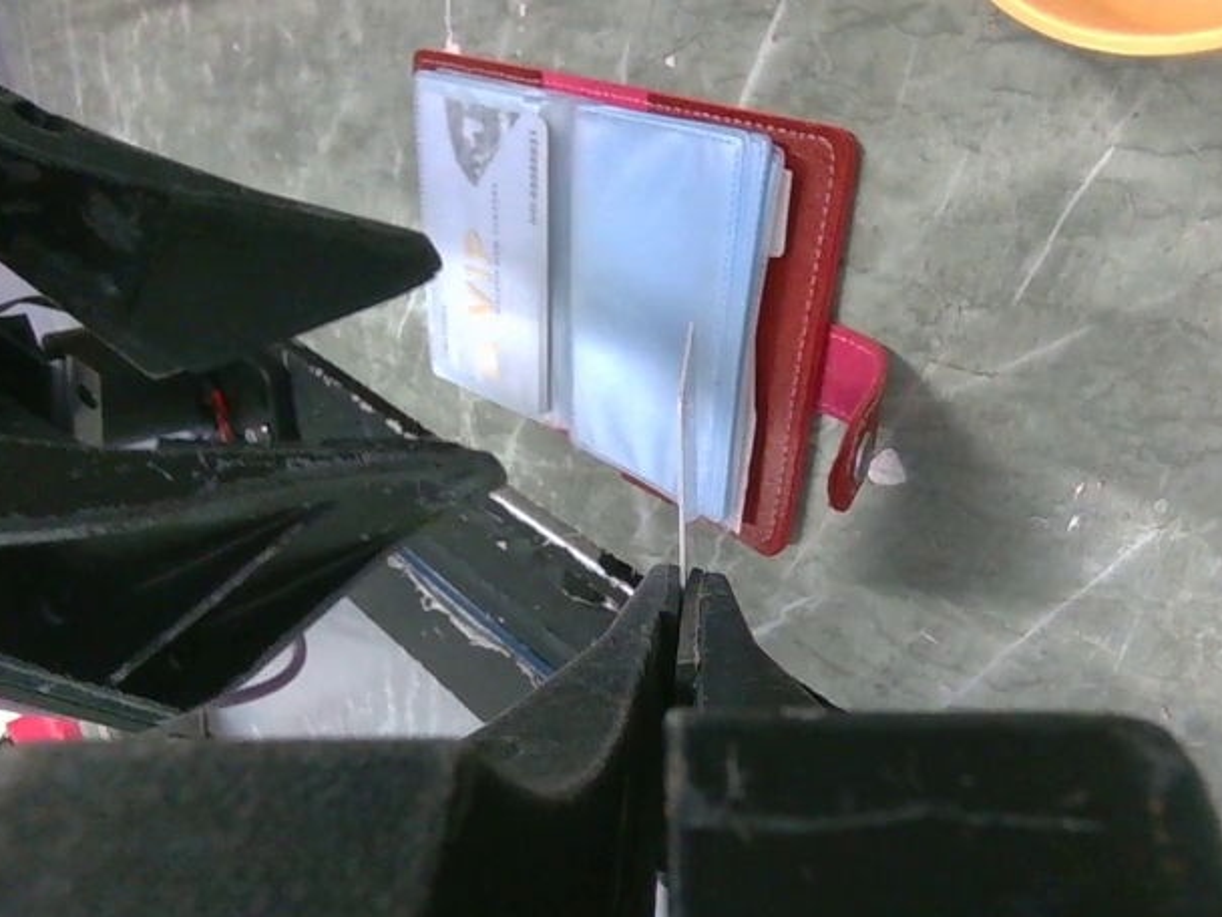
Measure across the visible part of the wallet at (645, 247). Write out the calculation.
Real size ≈ 9.8 cm
Edges: (603, 460), (675, 97)
Apparent size = √((675 - 603)² + (460 - 97)²) = 370 px
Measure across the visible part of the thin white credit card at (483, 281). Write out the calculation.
Real size ≈ 8.9 cm
Edges: (481, 92), (485, 394)
Apparent size = √((485 - 481)² + (394 - 92)²) = 302 px
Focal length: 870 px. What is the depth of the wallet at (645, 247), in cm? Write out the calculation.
Depth = focal length · real size / apparent size = 870 · 9.8 / 370 = 23.0 cm
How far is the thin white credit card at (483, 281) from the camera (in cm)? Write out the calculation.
Depth = focal length · real size / apparent size = 870 · 8.9 / 302 = 25.6 cm
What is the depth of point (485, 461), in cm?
18.0
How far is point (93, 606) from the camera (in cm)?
15.3
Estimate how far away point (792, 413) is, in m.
0.21
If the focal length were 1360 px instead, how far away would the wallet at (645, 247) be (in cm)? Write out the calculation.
Depth = focal length · real size / apparent size = 1360 · 9.8 / 370 = 36.0 cm
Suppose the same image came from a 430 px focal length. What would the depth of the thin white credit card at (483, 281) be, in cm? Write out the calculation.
Depth = focal length · real size / apparent size = 430 · 8.9 / 302 = 12.7 cm
